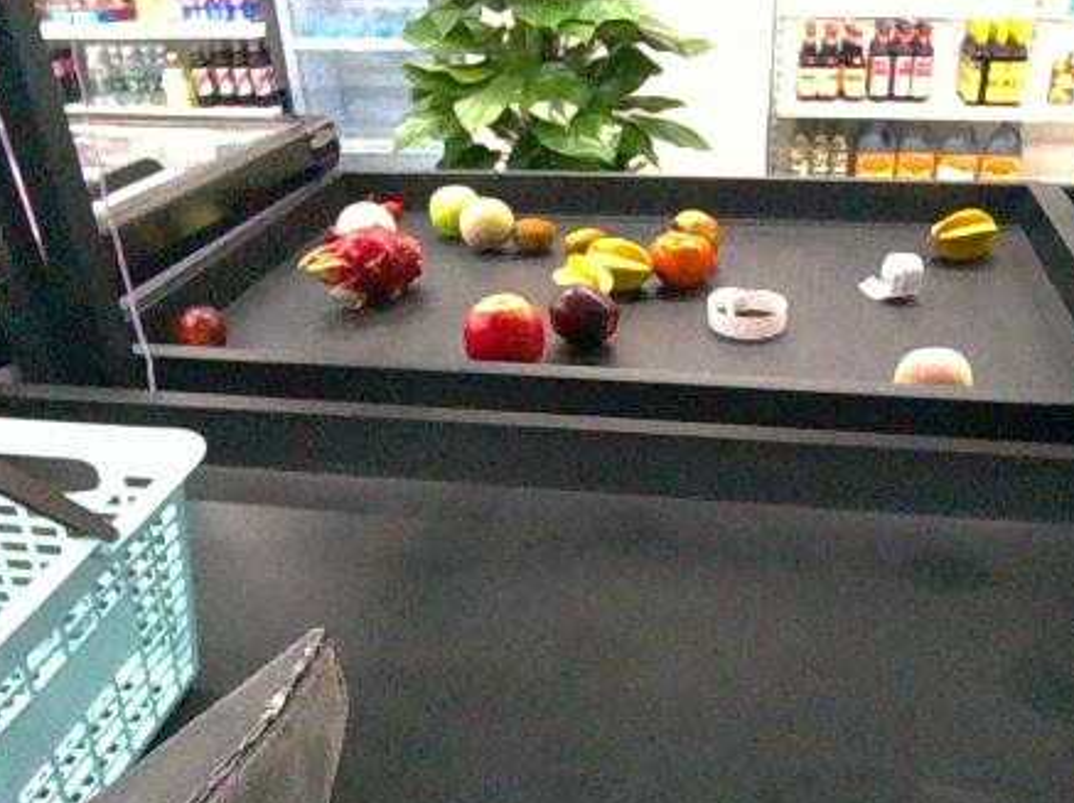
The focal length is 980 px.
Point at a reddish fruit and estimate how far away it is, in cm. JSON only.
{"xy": [200, 325], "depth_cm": 111.0}
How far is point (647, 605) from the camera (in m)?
0.77
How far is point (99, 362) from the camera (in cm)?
99.4
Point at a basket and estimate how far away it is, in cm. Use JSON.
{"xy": [67, 632], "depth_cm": 52.2}
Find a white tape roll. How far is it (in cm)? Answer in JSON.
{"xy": [740, 313], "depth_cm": 120.8}
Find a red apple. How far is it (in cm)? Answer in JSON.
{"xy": [505, 330], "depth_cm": 108.0}
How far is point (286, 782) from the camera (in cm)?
8.4
